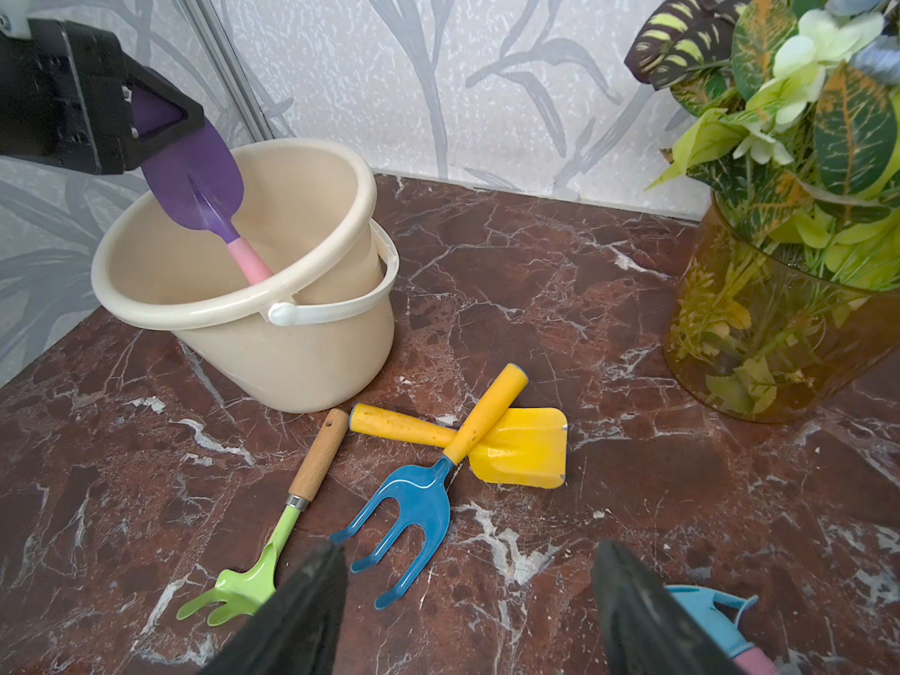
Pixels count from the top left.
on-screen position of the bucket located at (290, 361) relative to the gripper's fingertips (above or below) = above
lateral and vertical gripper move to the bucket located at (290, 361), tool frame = left 14.9 cm; down 6.7 cm
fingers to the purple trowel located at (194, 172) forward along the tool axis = 25.9 cm
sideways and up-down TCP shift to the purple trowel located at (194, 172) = left 21.8 cm; up 6.5 cm
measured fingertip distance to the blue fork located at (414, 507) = 24.8 cm
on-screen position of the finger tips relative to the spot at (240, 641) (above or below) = above
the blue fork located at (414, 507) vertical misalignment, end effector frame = down 17.6 cm
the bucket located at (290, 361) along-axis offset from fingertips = 21.1 cm
